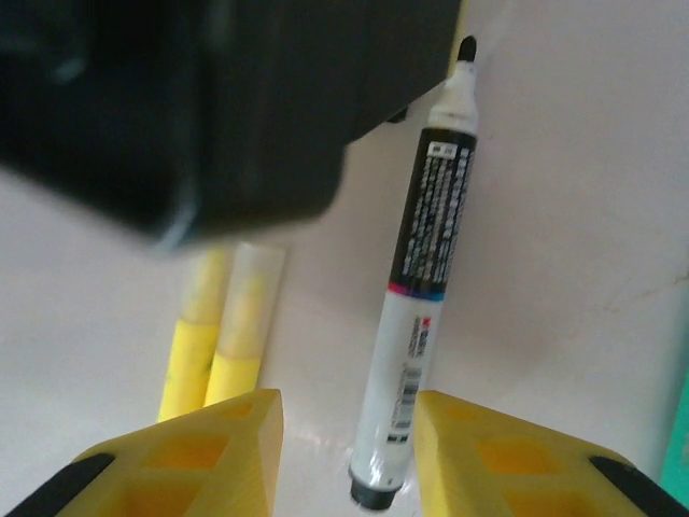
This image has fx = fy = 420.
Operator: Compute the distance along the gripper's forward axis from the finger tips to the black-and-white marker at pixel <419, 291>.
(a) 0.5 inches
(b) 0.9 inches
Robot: b
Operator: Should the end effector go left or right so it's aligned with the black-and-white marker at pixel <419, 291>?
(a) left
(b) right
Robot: b
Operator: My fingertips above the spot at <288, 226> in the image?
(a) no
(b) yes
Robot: a
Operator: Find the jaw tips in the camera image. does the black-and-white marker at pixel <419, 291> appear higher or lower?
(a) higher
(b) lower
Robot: a
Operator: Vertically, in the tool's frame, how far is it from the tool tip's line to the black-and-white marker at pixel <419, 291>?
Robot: up by 0.6 inches
